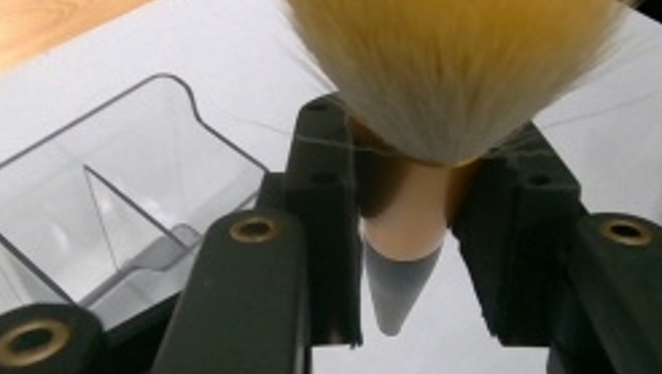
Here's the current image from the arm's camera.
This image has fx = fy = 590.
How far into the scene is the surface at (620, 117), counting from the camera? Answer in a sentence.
From the lens, the surface at (620, 117) is about 414 millimetres away.
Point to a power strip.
I can't find the power strip in this picture.
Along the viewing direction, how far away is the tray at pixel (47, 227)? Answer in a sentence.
The z-distance from the camera to the tray at pixel (47, 227) is 228 millimetres.
